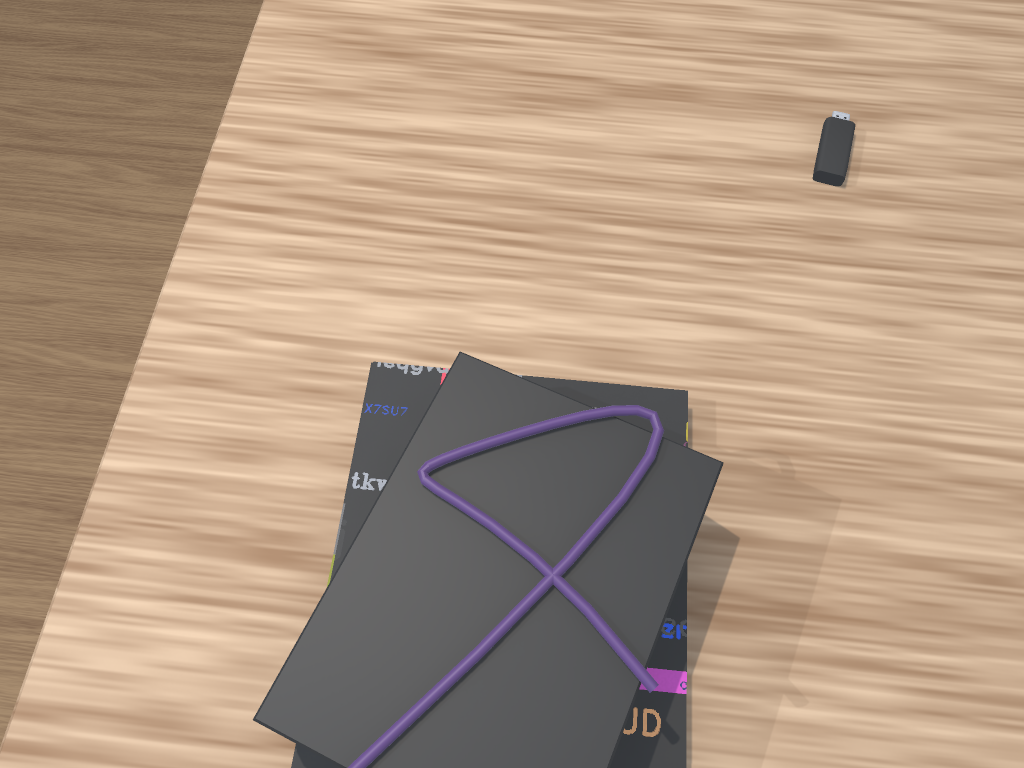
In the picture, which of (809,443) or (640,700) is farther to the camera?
(809,443)

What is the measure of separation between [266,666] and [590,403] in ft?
0.490

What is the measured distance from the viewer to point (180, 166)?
1.299m

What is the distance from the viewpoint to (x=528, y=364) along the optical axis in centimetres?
33.0

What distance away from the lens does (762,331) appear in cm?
33.7

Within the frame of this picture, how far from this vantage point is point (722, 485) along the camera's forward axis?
30.8 centimetres

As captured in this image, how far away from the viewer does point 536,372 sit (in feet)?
1.077

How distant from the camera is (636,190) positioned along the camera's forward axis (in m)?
0.369

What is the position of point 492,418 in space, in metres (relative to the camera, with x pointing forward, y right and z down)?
(0.266, -0.006, 0.011)

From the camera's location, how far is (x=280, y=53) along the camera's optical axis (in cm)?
40.5

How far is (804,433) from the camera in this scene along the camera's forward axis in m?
0.317

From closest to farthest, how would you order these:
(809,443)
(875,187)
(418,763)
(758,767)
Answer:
1. (418,763)
2. (758,767)
3. (809,443)
4. (875,187)

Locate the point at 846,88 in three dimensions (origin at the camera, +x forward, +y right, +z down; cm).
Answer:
(39.7, 16.5, -14.6)

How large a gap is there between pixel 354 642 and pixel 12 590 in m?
0.980

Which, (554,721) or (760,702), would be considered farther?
(760,702)

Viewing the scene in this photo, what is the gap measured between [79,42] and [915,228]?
1514 millimetres

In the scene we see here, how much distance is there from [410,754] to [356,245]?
0.703ft

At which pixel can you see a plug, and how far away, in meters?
[834,149], 0.370 meters
